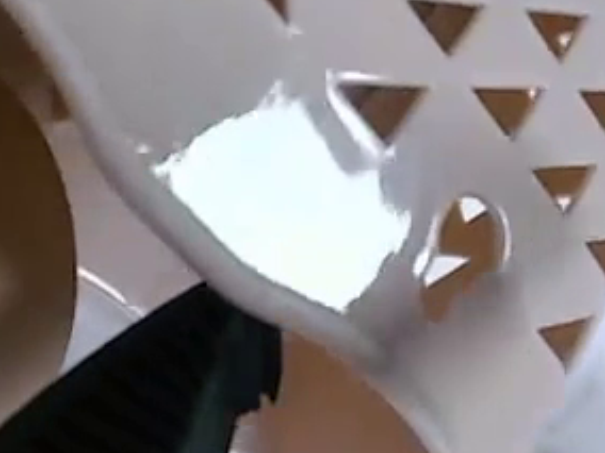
(1) nearer the camera? the spot at (442, 175) or the spot at (180, 24)
Solution: The spot at (180, 24).
(2) Camera distance of the spot at (375, 22) in mm?
Solution: 105 mm.
(3) For the log: distance between the spot at (442, 175) and the spot at (180, 24) in mm?
Solution: 39 mm.
(4) Guess how far the spot at (145, 358) is from the lens. Answer in mm.
Solution: 113 mm.
(5) Could you tell me how far apart the spot at (139, 343) and the spot at (145, 358) really are in mm?
Solution: 3 mm.
(6) What is the distance between the camera and the spot at (139, 343) in mm?
Solution: 115 mm.
(7) Estimate how far from the lens the spot at (67, 437) is. Answer in mm.
Solution: 99 mm.
(8) distance from camera to the spot at (160, 432) in mm?
Solution: 101 mm.
